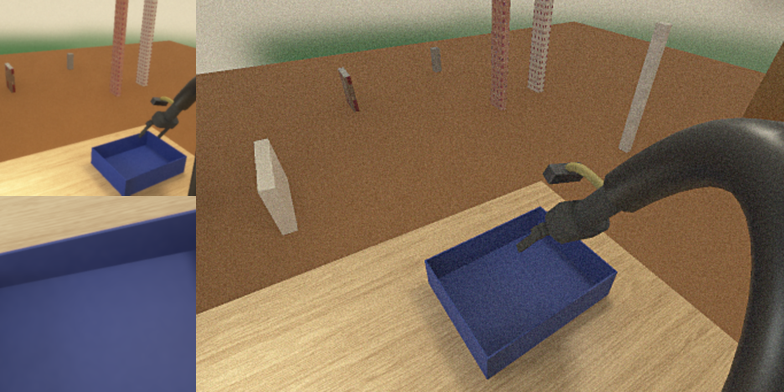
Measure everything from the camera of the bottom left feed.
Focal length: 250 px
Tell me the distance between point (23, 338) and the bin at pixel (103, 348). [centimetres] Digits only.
9.7
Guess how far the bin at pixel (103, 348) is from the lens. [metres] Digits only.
0.281
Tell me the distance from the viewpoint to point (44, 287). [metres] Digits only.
0.315
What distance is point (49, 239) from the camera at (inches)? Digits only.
13.4
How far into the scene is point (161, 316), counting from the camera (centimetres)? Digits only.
28.5
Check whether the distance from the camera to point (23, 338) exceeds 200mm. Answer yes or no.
Yes.
